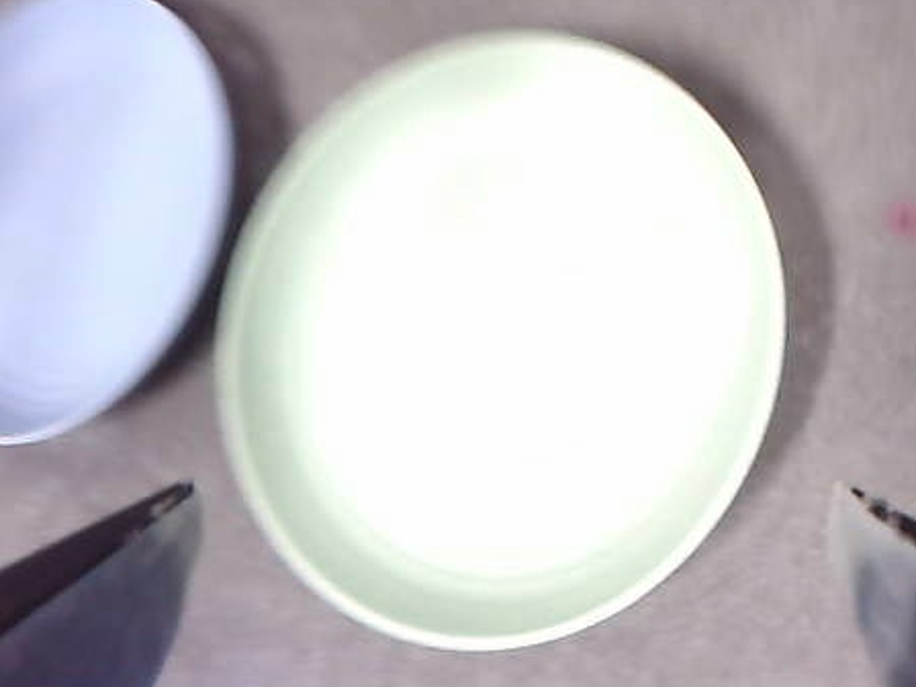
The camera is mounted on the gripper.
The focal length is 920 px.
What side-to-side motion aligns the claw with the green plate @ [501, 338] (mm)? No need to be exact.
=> left: 13 mm
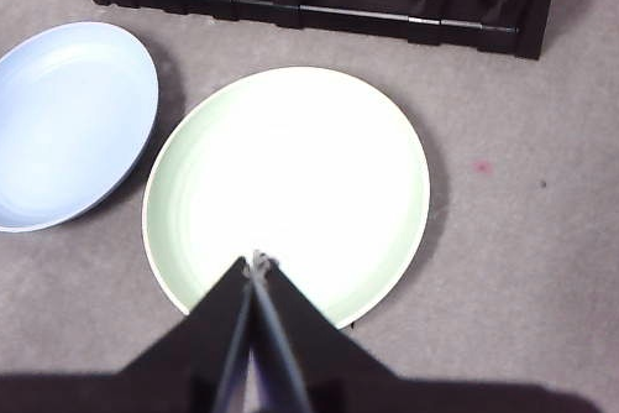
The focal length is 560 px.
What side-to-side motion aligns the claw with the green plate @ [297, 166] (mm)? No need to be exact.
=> right: 27 mm
